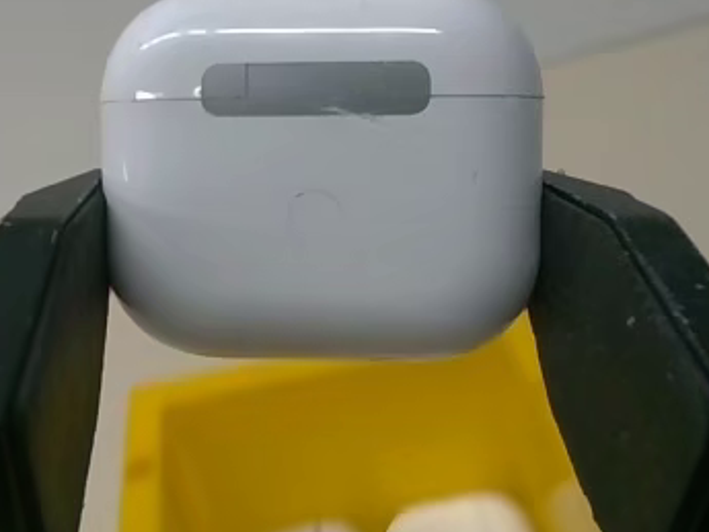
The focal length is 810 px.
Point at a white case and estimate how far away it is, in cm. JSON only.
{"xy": [323, 146], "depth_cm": 8.7}
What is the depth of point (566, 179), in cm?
9.1
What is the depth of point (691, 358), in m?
0.062
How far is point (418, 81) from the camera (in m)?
0.086
